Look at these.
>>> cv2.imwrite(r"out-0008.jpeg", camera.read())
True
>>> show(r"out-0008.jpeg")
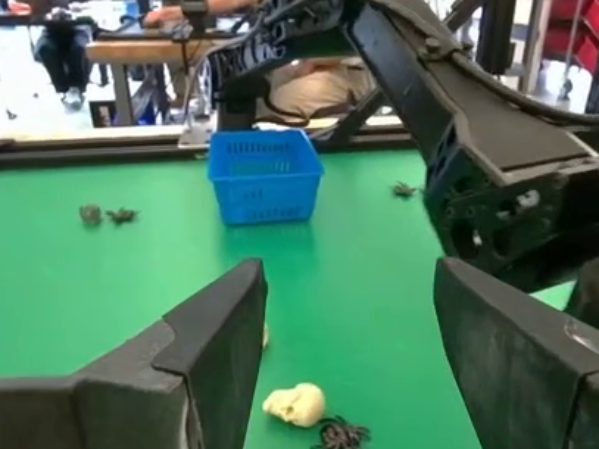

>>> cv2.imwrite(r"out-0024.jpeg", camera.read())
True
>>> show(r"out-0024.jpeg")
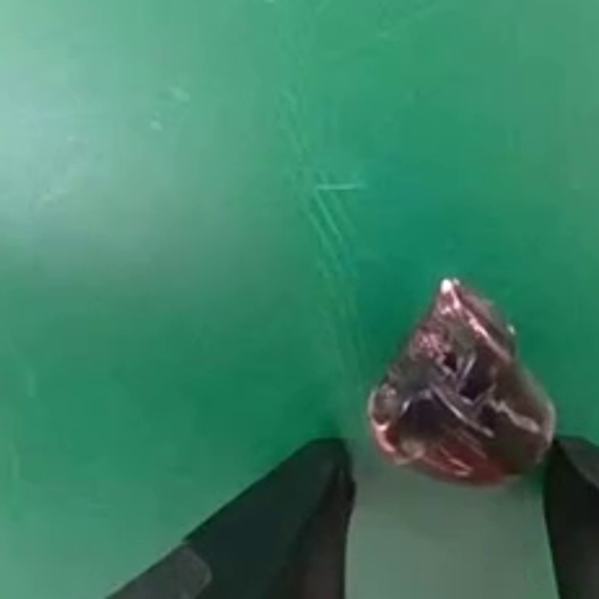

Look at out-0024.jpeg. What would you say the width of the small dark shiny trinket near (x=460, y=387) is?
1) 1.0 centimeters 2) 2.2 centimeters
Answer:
2)
